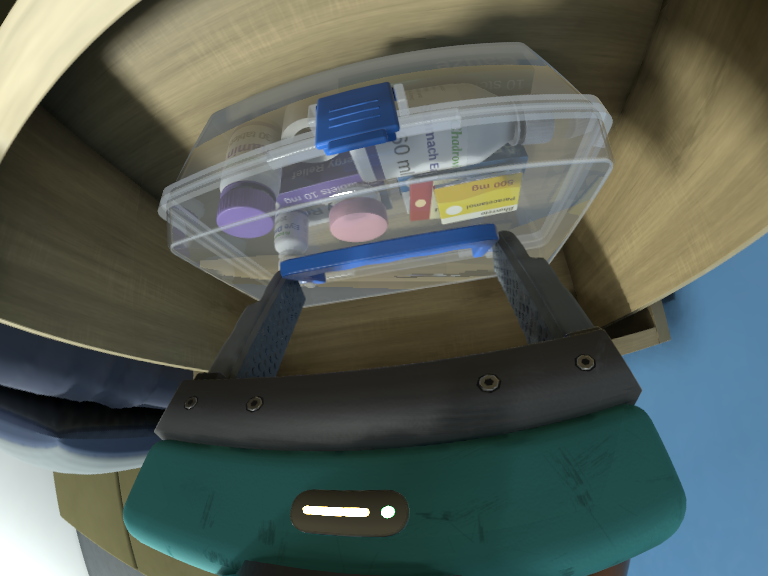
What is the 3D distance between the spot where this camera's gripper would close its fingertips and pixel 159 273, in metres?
0.214

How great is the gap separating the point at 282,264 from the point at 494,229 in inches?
3.54

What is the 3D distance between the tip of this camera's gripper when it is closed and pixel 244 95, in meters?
0.142

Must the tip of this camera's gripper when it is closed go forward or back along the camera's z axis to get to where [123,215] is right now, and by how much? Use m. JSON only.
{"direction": "forward", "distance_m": 0.040}

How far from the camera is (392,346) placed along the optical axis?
38.6 cm

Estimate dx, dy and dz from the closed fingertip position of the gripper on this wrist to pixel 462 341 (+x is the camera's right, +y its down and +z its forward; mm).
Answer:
(90, 74, 218)

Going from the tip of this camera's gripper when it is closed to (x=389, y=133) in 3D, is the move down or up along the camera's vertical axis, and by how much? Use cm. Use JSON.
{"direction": "up", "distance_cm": 4.6}

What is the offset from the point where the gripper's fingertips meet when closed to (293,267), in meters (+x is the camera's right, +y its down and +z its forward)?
(-0.043, 0.001, -0.021)

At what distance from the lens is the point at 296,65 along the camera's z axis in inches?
5.82

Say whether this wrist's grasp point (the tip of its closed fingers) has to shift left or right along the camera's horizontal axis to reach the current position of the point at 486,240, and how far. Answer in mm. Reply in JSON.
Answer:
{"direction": "right", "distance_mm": 36}

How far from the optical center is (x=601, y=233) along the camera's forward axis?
0.269 metres

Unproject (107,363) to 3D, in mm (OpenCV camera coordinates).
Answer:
(-292, 80, 242)

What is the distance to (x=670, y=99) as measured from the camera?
0.397 ft

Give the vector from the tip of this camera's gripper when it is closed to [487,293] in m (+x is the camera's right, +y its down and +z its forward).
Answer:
(0.124, 0.017, 0.230)

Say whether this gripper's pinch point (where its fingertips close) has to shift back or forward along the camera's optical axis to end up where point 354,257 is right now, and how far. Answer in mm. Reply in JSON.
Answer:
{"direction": "back", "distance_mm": 25}

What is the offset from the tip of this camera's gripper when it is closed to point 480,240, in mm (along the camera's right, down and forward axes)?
(33, -9, -32)

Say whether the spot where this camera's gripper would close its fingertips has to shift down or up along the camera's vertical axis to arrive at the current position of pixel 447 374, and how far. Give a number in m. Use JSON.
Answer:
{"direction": "down", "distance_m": 0.027}

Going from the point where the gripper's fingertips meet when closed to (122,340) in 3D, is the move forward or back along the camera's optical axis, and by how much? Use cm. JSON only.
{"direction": "forward", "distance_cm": 2.7}
